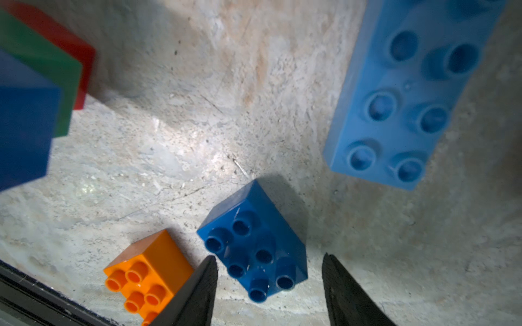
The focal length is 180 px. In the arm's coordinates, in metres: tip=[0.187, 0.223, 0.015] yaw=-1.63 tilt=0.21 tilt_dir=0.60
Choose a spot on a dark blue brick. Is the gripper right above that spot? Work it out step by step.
Dark blue brick: pixel (248, 220)
Spot straight below the gripper: (268, 246)
Offset right in the image ≈ -0.005 m
Offset up in the image ≈ 0.033 m
Image right, in the arm's axes = (cos(yaw), sin(yaw)) = (cos(-1.63), sin(-1.63)) = (-0.059, -0.998)
Image up, in the arm's axes = (-sin(yaw), cos(yaw)) = (0.998, -0.059)
Move = offset right * image right + offset up * image up = -0.005 * (-0.059, -0.998) + 0.033 * (0.998, -0.059) = (0.033, 0.003) m
Goal = tip + move = (0.187, 0.223) + (0.033, 0.003) = (0.220, 0.226) m
Distance to move = sqrt(0.033^2 + 0.003^2) = 0.033 m
Lined up (within 0.02 m)? 0.033 >= 0.02, so no
